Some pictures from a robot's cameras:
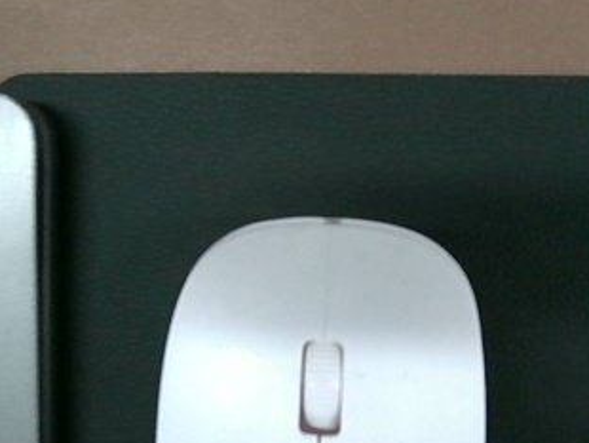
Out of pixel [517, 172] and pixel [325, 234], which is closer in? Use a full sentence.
Out of pixel [517, 172] and pixel [325, 234], closest to the camera is pixel [325, 234].
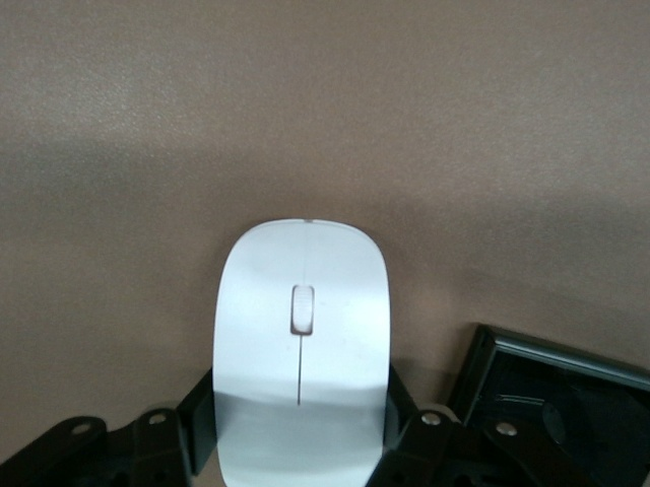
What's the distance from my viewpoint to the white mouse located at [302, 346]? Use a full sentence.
The white mouse located at [302, 346] has a depth from the camera of 11.8 cm.
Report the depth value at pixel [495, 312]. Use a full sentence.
Pixel [495, 312] lies at roughly 14.3 cm from the camera.
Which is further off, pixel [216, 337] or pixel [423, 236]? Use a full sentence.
When pixel [216, 337] and pixel [423, 236] are compared by camera distance, the farther is pixel [423, 236].
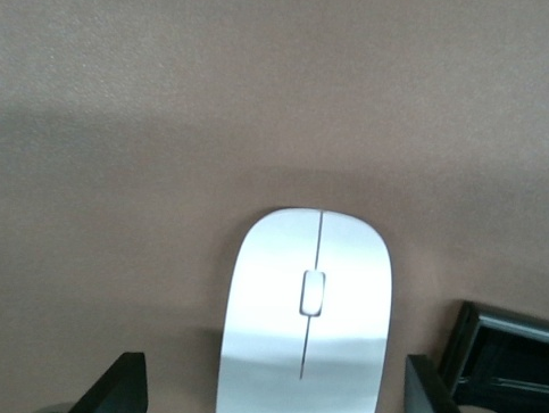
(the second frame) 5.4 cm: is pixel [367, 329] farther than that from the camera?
Yes.
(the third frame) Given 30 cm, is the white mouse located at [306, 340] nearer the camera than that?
Yes.
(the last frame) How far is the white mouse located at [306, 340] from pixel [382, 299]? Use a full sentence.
Between the white mouse located at [306, 340] and pixel [382, 299], the distance is 2.9 cm.
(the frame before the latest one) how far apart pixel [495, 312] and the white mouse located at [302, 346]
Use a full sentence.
Pixel [495, 312] and the white mouse located at [302, 346] sit about 7.3 cm from each other.
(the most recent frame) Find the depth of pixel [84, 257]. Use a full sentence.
The distance from the camera to pixel [84, 257] is 17.2 cm.
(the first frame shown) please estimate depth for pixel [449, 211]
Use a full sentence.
Measured from the camera, pixel [449, 211] is 17.2 cm away.
